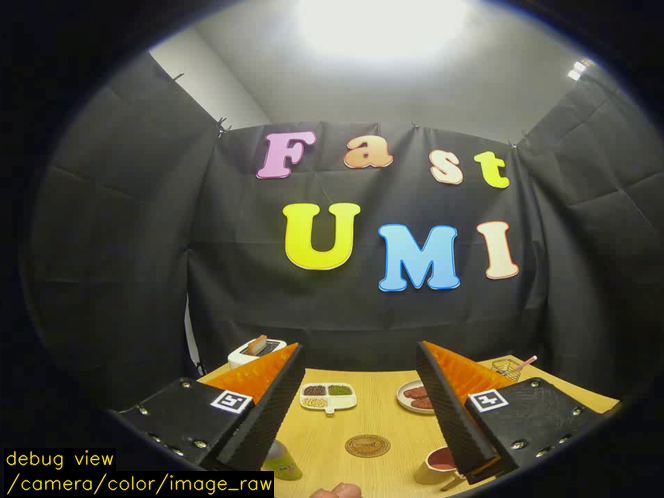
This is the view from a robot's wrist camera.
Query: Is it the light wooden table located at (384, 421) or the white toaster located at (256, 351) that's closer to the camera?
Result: the light wooden table
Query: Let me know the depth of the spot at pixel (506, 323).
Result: 694 mm
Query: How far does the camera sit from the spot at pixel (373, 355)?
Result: 747 mm
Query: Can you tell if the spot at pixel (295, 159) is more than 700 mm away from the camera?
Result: yep
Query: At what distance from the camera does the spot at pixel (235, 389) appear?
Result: 83 mm
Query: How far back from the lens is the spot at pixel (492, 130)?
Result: 1607 mm
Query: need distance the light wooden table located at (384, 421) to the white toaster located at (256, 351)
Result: 393 mm
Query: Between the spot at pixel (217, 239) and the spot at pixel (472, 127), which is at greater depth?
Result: the spot at pixel (472, 127)
